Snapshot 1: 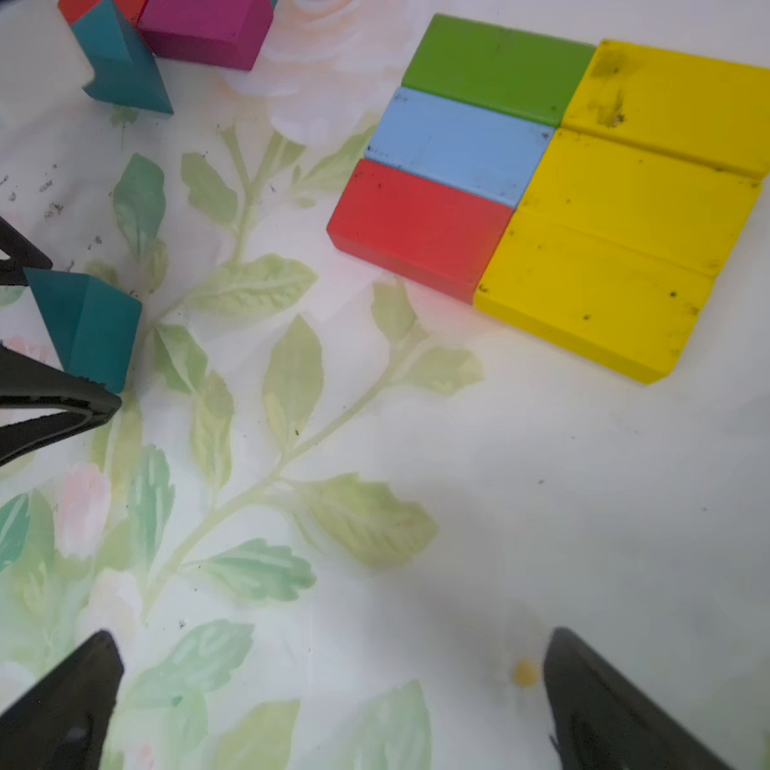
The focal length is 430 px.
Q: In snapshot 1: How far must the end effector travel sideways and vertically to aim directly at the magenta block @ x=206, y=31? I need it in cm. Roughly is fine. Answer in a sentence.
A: It needs 6 centimeters left and 14 centimeters up.
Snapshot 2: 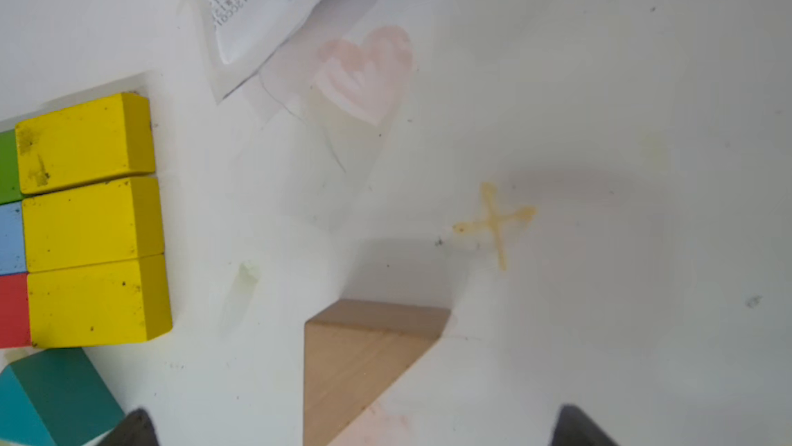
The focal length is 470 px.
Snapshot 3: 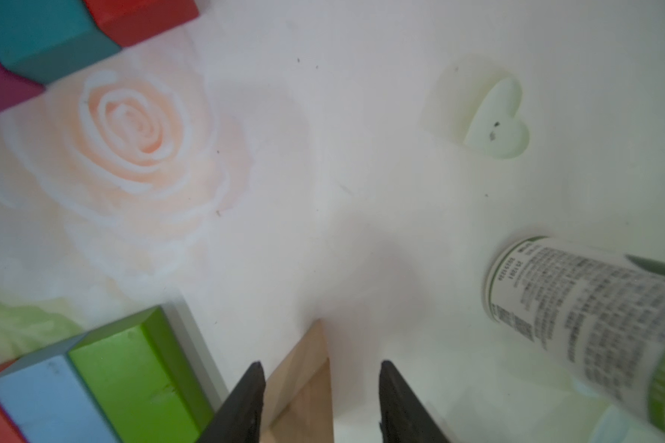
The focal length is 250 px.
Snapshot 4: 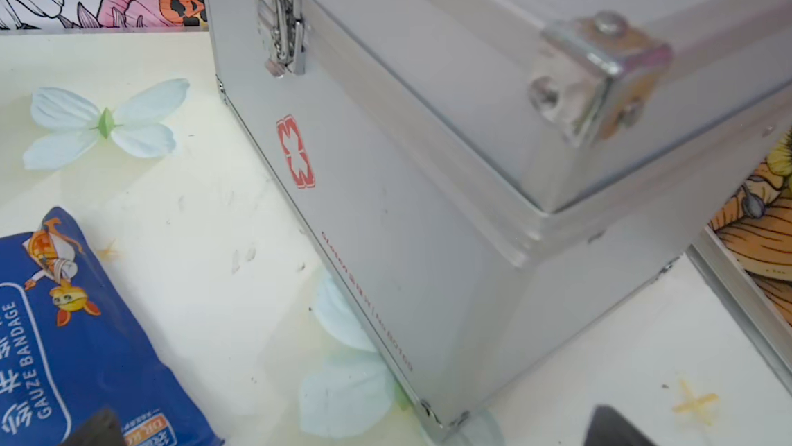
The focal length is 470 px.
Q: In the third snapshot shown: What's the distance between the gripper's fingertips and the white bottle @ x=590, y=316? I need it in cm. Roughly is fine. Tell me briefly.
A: 10 centimeters.
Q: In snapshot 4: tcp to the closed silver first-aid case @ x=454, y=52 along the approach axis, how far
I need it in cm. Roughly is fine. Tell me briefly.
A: 4 centimeters along the approach axis.
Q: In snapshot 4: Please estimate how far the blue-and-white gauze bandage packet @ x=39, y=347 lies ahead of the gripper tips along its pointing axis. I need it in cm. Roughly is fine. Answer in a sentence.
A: It's 6 centimeters.
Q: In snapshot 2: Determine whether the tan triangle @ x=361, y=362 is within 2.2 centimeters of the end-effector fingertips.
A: No.
